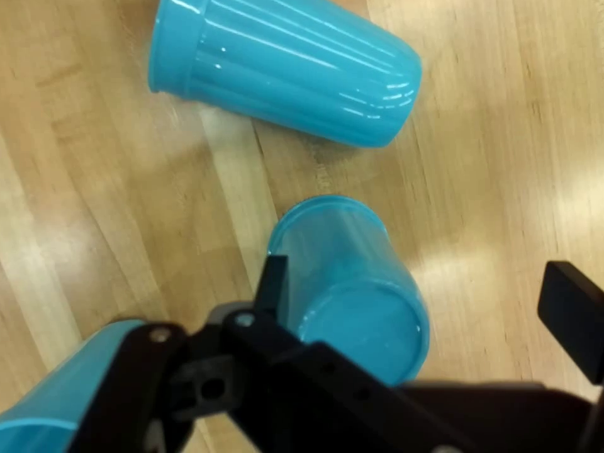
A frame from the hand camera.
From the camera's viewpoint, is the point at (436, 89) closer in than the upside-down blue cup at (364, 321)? No
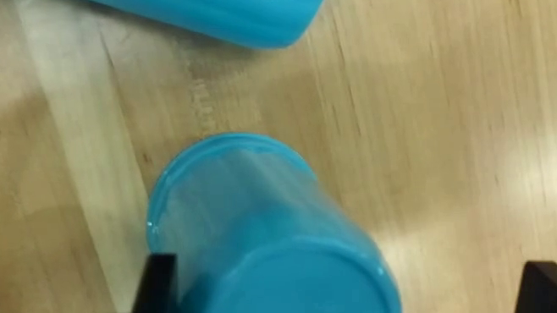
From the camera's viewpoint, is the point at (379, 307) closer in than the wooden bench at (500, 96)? Yes
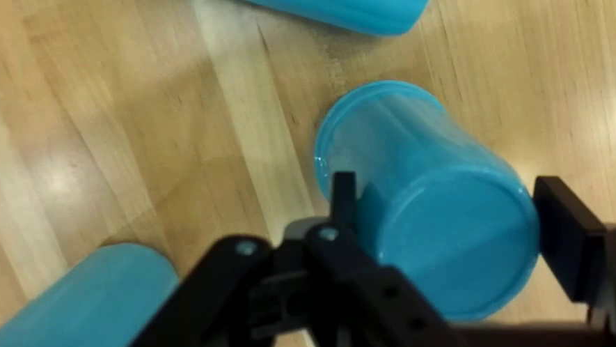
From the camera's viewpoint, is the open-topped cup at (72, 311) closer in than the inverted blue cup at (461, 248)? No
